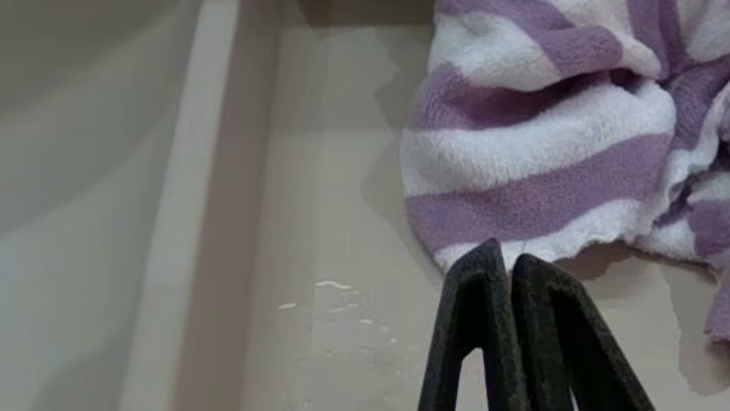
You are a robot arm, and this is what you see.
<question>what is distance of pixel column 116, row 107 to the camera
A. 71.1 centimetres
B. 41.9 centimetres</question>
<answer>B</answer>
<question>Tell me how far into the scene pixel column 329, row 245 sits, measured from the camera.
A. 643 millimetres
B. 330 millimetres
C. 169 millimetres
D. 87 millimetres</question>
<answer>B</answer>
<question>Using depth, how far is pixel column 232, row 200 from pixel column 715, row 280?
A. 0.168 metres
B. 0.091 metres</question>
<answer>A</answer>
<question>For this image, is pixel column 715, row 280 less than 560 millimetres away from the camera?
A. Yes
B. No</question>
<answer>A</answer>
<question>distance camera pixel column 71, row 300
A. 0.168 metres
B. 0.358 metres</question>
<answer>B</answer>
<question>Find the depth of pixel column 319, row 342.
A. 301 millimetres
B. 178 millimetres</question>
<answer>A</answer>
